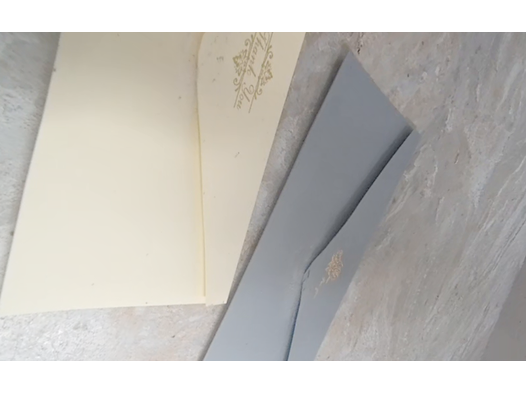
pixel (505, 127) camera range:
17 in
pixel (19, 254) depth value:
6 in
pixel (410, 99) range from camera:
12 in
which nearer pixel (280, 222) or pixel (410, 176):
pixel (280, 222)
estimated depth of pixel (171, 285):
8 in
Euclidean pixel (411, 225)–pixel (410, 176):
2 in
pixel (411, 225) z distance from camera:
14 in
